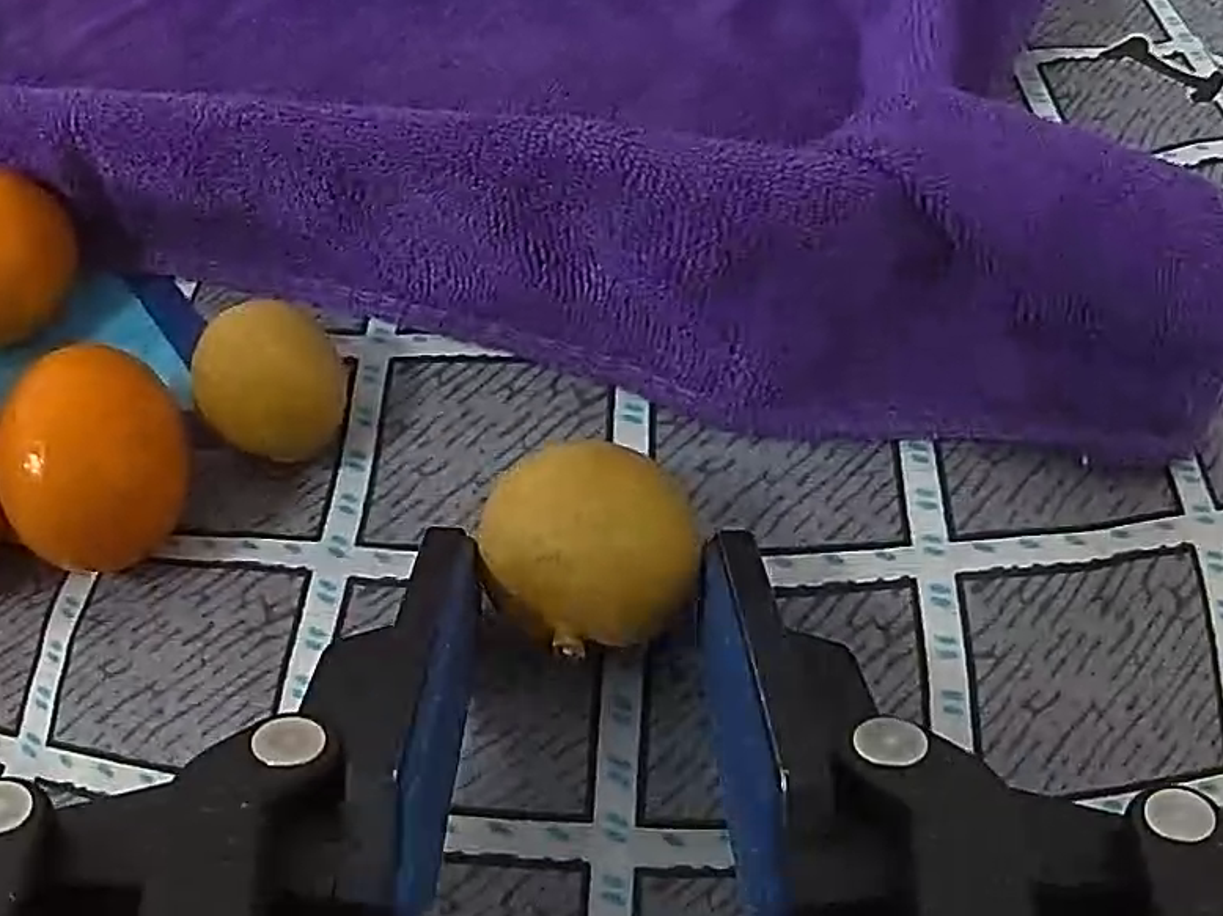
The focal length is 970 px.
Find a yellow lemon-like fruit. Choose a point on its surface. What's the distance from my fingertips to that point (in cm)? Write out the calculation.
Where the fingertips would meet: pixel (595, 581), depth ≈ 12.9 cm
Yellow lemon-like fruit: pixel (587, 538), depth ≈ 11.2 cm
Ahead = object depth - fingertip depth = 11.2 - 12.9 = -1.7 cm
Right of the fingertips ≈ -0.1 cm
Down from the fingertips ≈ -1.0 cm
Straight-line distance = sqrt(ahead^2 + right^2 + down^2) = sqrt((-1.7)^2 + (-0.1)^2 + (-1.0)^2) = 2.0 cm
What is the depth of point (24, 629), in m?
0.128
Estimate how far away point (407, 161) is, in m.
0.139
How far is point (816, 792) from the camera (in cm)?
7.1
